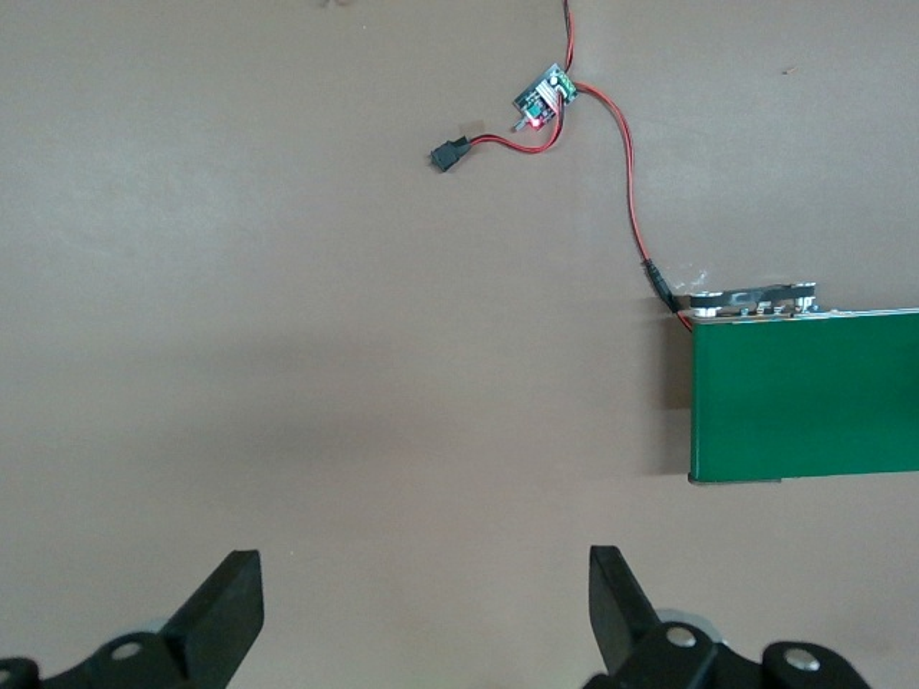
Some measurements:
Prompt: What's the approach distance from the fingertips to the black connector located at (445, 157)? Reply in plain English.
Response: Counting only the direction the gripper points, the black connector located at (445, 157) is ahead of the jaw tips by 14.9 inches.

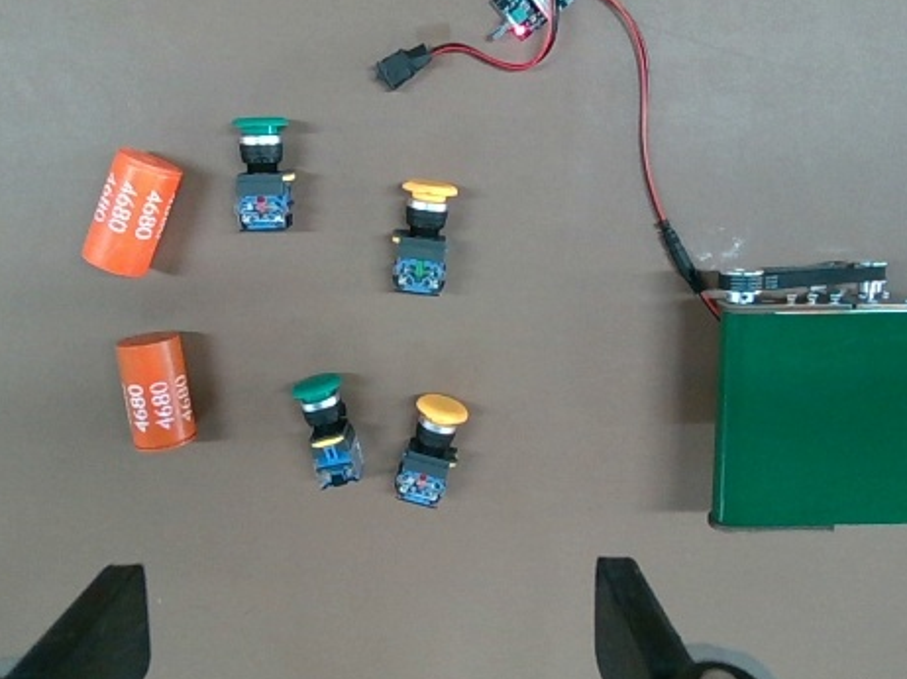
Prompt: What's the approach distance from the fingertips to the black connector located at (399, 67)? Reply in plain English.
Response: Counting only the direction the gripper points, the black connector located at (399, 67) is ahead of the jaw tips by 15.0 inches.

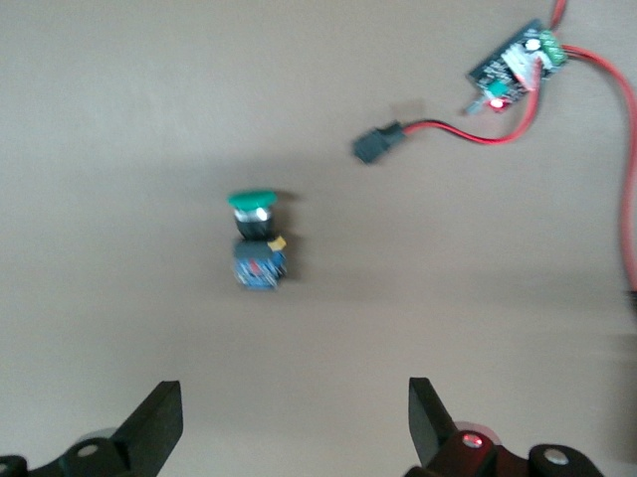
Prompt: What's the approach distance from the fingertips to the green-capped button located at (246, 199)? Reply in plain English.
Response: Counting only the direction the gripper points, the green-capped button located at (246, 199) is ahead of the jaw tips by 5.8 inches.

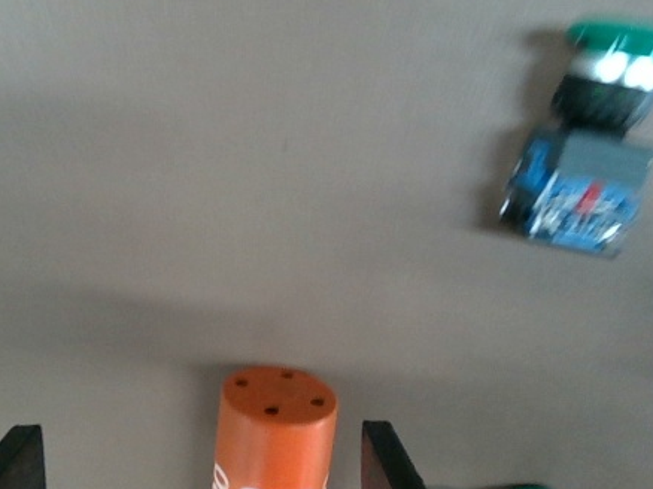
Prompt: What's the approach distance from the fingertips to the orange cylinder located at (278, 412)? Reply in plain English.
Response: Counting only the direction the gripper points, the orange cylinder located at (278, 412) is ahead of the jaw tips by 1.7 inches.

